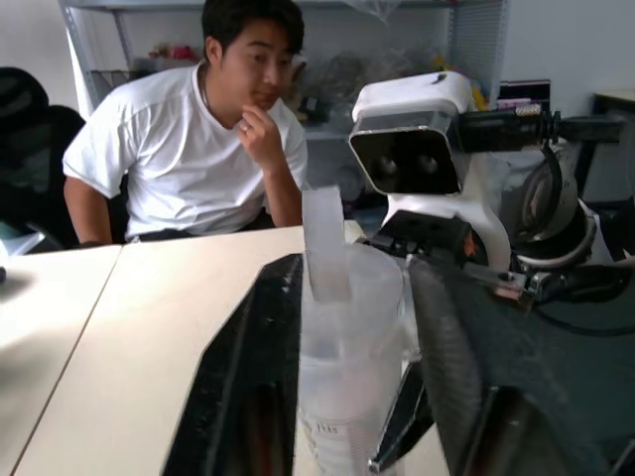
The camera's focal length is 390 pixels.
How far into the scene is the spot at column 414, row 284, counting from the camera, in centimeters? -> Approximately 9.7cm
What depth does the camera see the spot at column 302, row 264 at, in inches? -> Approximately 3.8in
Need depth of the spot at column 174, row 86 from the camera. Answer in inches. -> Approximately 33.0in
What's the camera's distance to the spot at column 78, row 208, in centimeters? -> Approximately 88.7cm
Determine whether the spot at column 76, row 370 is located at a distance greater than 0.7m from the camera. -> No
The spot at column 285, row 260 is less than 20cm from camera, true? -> Yes
